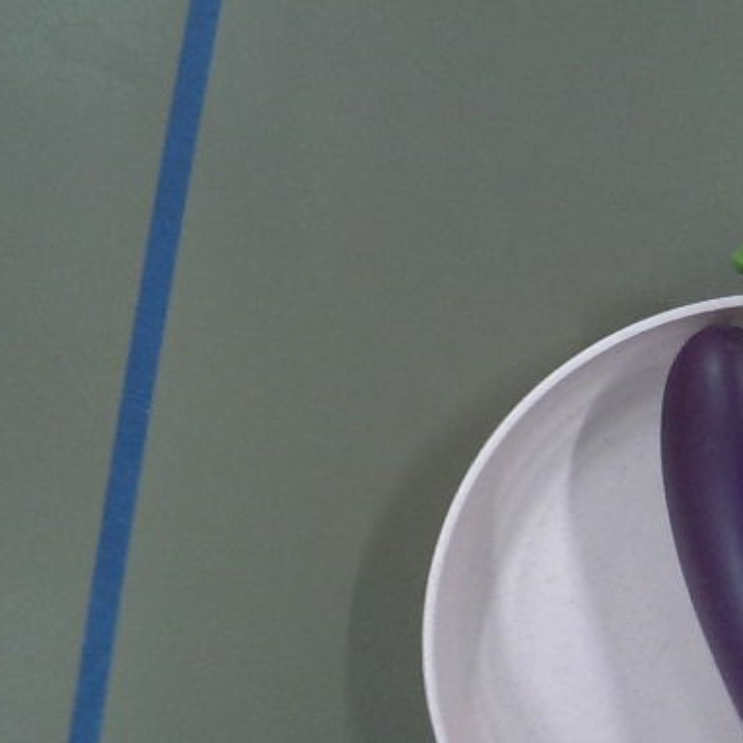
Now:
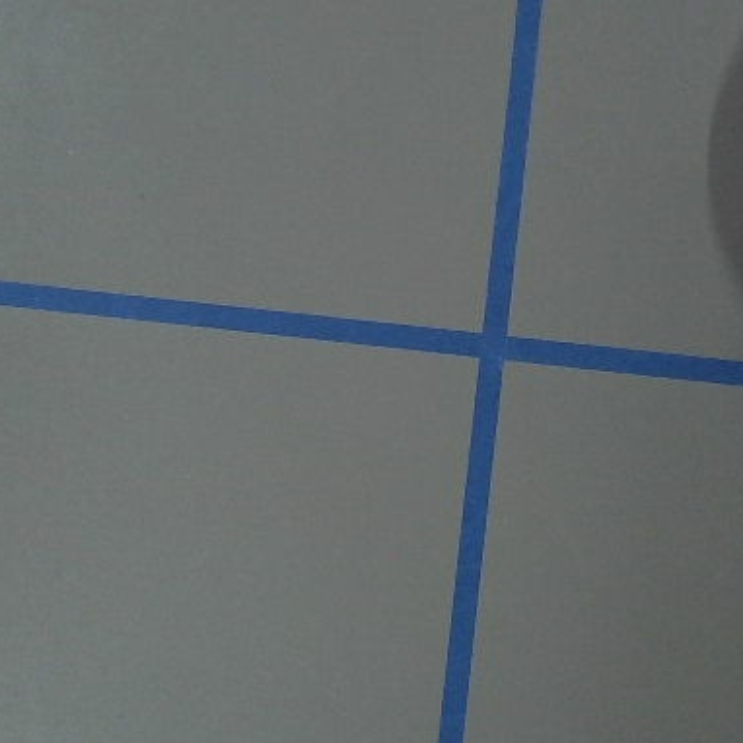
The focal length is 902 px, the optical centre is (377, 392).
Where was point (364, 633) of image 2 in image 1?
out of view
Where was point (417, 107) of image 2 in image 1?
out of view
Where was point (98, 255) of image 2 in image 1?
out of view
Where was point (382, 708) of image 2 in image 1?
out of view
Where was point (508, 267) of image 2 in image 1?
out of view
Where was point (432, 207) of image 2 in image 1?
out of view
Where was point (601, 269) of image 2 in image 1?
out of view
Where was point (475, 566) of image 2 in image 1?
out of view
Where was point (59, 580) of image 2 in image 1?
out of view
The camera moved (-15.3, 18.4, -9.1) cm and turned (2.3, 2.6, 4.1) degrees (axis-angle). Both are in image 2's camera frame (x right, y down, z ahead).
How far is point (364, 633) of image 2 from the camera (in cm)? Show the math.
Same point in image 1: out of view, so can't triangulate
Depth ≈ 37.0 cm
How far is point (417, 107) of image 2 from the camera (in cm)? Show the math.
Same point in image 1: out of view, so can't triangulate
Depth ≈ 37.5 cm
